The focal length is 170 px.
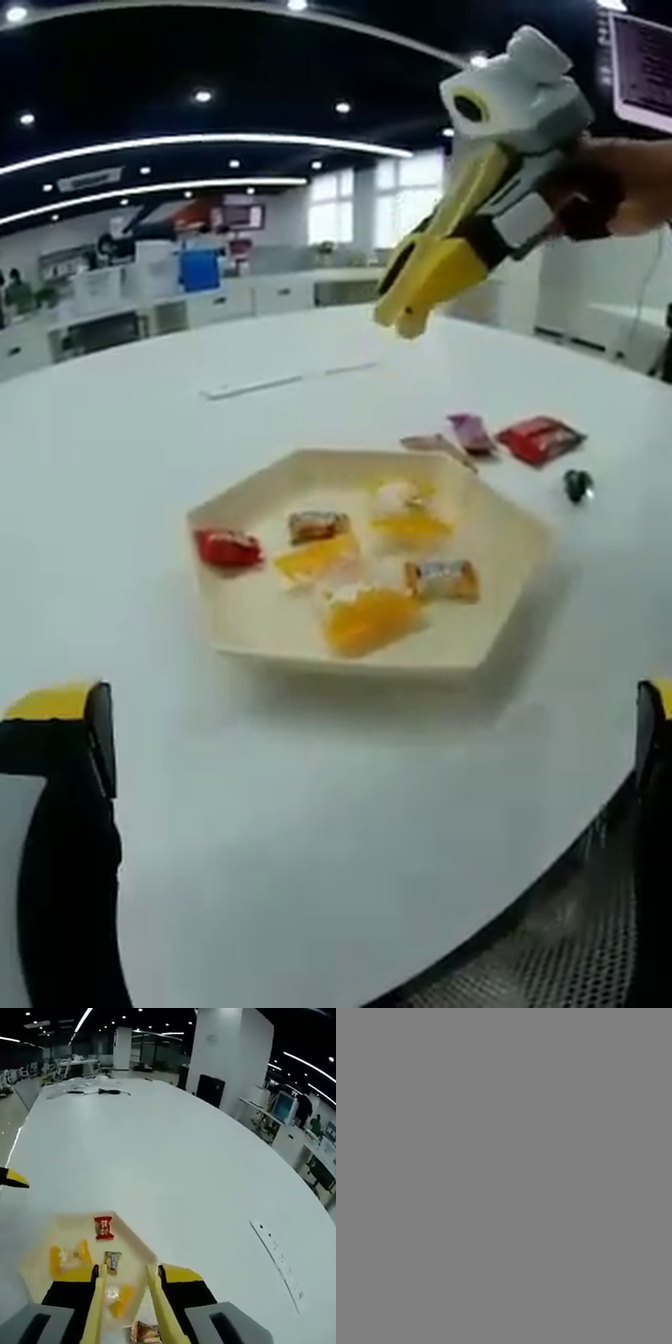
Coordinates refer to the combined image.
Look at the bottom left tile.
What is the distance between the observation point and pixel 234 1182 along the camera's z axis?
507 millimetres

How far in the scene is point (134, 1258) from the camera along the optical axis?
0.847 feet

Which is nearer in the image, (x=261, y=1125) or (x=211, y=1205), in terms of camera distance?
(x=211, y=1205)

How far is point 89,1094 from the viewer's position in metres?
0.913

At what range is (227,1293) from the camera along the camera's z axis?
0.250m

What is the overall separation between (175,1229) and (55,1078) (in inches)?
226.98

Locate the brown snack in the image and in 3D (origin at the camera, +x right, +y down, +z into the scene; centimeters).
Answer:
(112,1261), at (-8.3, 13.6, 23.8)

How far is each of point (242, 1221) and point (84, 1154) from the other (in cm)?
46.3

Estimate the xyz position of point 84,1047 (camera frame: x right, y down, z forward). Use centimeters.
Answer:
(-234.3, -424.5, 388.1)

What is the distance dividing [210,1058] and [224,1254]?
300.3cm

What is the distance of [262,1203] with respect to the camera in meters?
0.467

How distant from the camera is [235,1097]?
241.2 cm

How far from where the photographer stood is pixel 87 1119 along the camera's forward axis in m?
0.628

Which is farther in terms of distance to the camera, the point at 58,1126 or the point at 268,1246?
the point at 58,1126

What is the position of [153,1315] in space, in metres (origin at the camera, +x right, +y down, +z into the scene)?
(-0.010, 0.210, 0.198)

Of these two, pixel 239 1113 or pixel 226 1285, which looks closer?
pixel 226 1285

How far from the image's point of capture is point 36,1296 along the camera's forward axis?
5.72 inches

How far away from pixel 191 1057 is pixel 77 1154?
3.127m
